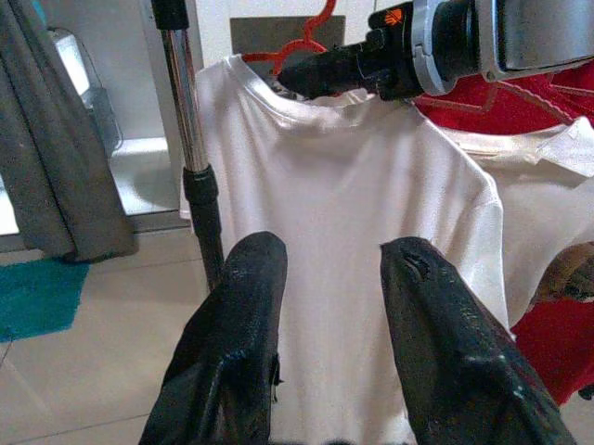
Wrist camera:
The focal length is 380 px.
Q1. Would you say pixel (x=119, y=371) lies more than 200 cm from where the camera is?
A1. no

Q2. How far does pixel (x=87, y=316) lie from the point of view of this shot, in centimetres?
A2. 104.1 cm

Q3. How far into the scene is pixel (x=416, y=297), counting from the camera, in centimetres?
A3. 7.3 cm

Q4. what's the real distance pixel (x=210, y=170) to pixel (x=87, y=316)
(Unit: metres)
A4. 0.912 m

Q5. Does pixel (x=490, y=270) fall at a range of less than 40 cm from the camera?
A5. yes

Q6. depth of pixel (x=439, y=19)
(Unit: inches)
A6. 9.1 in

